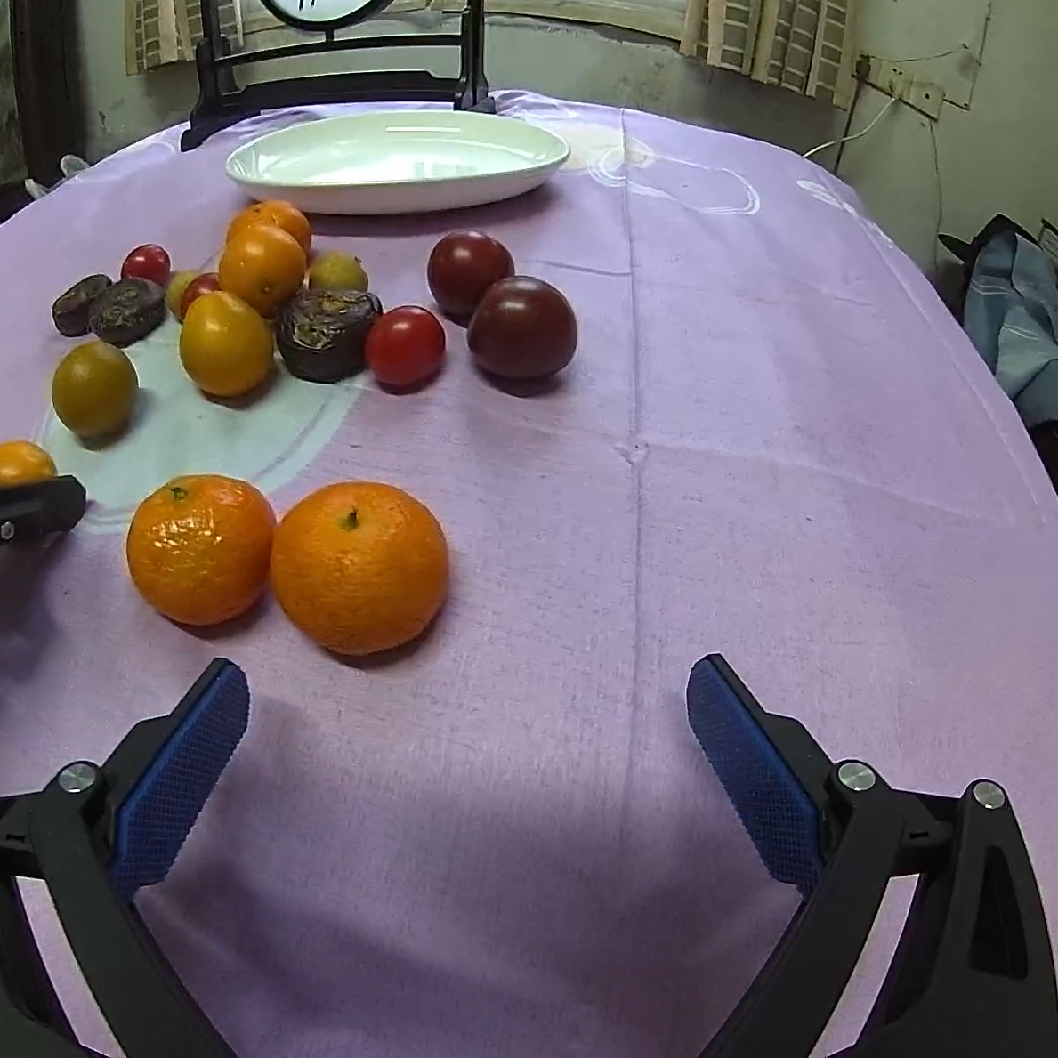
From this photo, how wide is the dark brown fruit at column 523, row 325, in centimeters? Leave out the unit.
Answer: 4.0
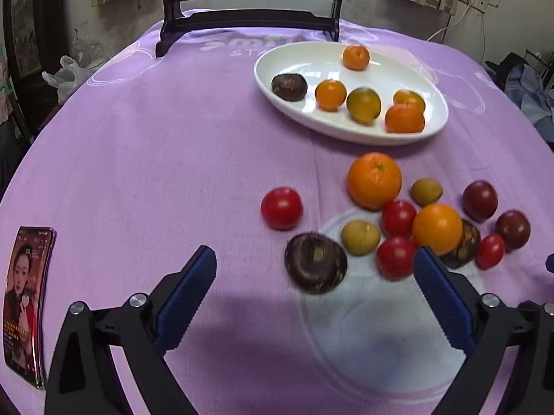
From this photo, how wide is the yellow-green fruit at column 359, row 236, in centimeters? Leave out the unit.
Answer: 2.7
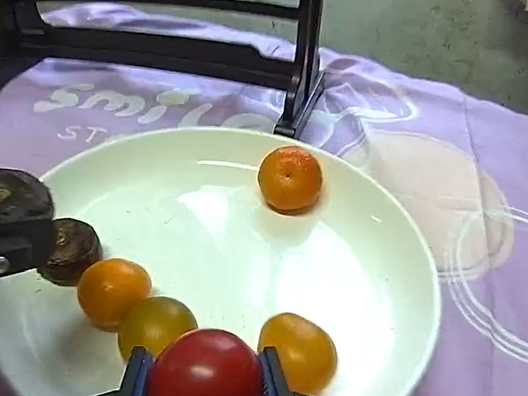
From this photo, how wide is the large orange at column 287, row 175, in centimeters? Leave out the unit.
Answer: 4.3
